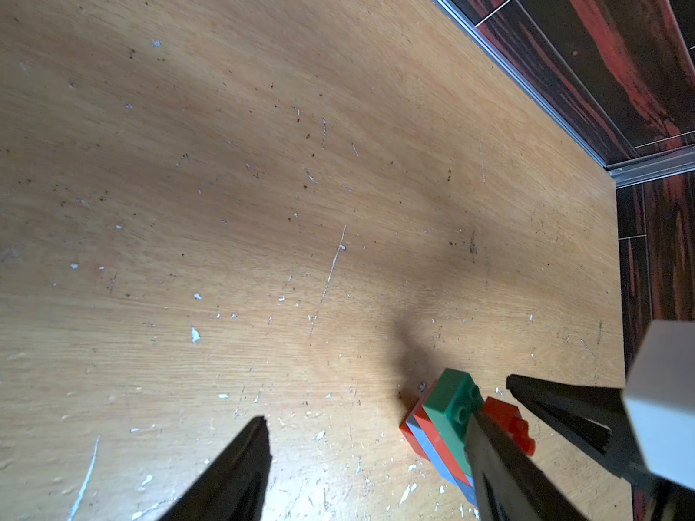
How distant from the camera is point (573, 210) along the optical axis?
0.49m

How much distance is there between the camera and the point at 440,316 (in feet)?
0.94

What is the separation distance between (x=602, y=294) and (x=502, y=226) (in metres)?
0.35

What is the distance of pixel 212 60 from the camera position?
19.8cm

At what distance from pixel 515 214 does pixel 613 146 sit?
0.39 meters

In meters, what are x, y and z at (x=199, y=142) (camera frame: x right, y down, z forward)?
(-0.092, -0.069, 0.189)

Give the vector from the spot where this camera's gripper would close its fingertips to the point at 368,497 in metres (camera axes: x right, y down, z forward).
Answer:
(0.011, 0.123, 0.132)

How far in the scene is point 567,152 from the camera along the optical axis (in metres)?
0.51

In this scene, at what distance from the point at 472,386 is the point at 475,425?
0.12 m

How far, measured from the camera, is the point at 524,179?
0.41 meters

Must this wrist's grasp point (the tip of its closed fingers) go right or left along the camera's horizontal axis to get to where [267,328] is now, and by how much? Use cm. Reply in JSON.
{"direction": "left", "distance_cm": 5.8}

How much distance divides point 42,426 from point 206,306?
0.08 m

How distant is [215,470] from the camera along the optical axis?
0.07 meters

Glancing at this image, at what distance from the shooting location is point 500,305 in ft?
1.13

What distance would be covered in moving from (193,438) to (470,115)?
0.40 metres

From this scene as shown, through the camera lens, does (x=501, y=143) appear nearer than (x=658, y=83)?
Yes

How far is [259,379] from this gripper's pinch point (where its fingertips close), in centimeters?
11.9

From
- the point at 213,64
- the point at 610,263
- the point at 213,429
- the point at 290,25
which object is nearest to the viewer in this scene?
the point at 213,429

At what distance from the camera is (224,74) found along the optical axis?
20.1 cm

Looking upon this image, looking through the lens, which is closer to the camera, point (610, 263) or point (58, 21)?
point (58, 21)

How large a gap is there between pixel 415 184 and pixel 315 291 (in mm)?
145

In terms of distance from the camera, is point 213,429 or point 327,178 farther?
point 327,178

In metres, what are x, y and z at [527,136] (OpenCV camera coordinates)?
(0.275, -0.176, 0.432)

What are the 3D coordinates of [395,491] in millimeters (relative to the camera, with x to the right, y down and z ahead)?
(40, 181, 241)

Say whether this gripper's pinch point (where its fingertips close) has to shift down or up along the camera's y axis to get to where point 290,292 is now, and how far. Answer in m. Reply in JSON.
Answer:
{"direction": "up", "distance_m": 0.030}

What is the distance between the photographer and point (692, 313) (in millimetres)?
509

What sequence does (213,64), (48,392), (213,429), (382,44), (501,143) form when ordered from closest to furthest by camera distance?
(48,392), (213,429), (213,64), (382,44), (501,143)
